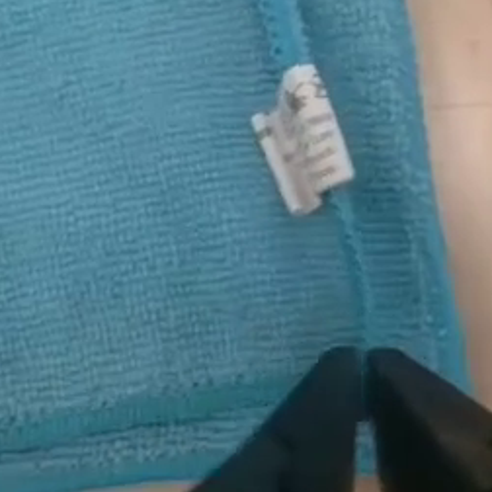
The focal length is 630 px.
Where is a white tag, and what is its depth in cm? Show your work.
Pixel: (301, 139)
Edge pixels: (279, 86), (323, 190)
Apparent size = sqrt((323 - 279)^2 + (190 - 86)^2) = 113 px
Real size ≈ 2.1 cm
Depth = focal length * real size / apparent size = 630 * 2.1 / 113 = 11.7 cm
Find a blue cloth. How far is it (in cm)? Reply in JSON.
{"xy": [10, 293], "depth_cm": 11.9}
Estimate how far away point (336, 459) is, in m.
0.07
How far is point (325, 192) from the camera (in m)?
0.12
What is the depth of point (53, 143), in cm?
12.2
